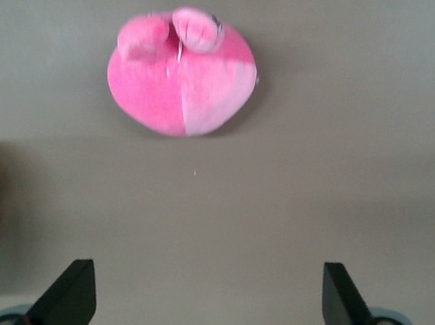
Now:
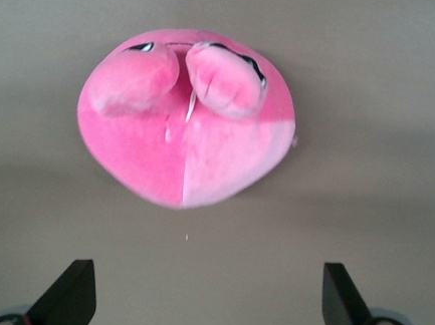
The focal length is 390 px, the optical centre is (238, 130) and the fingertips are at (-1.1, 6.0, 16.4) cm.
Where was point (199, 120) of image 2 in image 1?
[186, 60]
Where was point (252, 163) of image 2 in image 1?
[226, 90]
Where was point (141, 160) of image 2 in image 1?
[153, 95]
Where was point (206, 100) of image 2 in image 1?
[187, 41]
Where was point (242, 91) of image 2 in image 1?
[206, 29]
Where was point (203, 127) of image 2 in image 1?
[189, 64]
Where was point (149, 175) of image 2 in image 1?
[159, 104]
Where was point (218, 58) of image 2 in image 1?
[190, 13]
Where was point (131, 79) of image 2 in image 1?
[141, 30]
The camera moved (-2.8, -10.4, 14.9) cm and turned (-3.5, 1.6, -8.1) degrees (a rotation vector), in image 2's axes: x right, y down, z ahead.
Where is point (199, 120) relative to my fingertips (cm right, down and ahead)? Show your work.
Match in image 1: (186, 60)
Lens distortion: small
Without the rotation = (186, 60) rotated by (3.5, -1.6, 8.1) degrees = (186, 27)
Parallax in y = 27 − 120 = -93 px
Pixels from centre = 27 − 130 = -103 px
Depth = (focal length × move down − pixels from centre × move ahead) / parallax = (390 × (-10.4) − (-103) × 14.9) / (-93) = (-4056 − (-1534.7)) / (-93) = -2521.3 / (-93) = 27.1 cm
Right of the camera = (x − centre x) × depth / focal length = (199 − 238) × 27.1 / 390 = -2.7 cm
Down from the camera = (y − centre y) × depth / focal length = (120 − 130) × 27.1 / 390 = -0.7 cm
Offset = (right, down, depth) − fingertips = (-2.7, -0.7, 27.1) − (-1.1, 6.0, 16.4) = (-1.6, -6.7, 10.7) cm
Between the fingers? no
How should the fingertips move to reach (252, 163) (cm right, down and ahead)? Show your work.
Match in image 1: (226, 90)
Lens distortion: small
Without the rotation = (226, 90) rotated by (3.5, -1.6, 8.1) degrees = (222, 64)
Parallax in y = 64 − 163 = -99 px
Pixels from centre = 64 − 130 = -66 px
Depth = (focal length × move down − pixels from centre × move ahead) / parallax = (390 × (-10.4) − (-66) × 14.9) / (-99) = (-4056 − (-983.4)) / (-99) = -3072.6 / (-99) = 31.0 cm
Right of the camera = (x − centre x) × depth / focal length = (252 − 238) × 31.0 / 390 = 1.1 cm
Down from the camera = (y − centre y) × depth / focal length = (163 − 130) × 31.0 / 390 = 2.6 cm
Offset = (right, down, depth) − fingertips = (1.1, 2.6, 31.0) − (-1.1, 6.0, 16.4) = (2.2, -3.4, 14.6) cm
Between the fingers? no
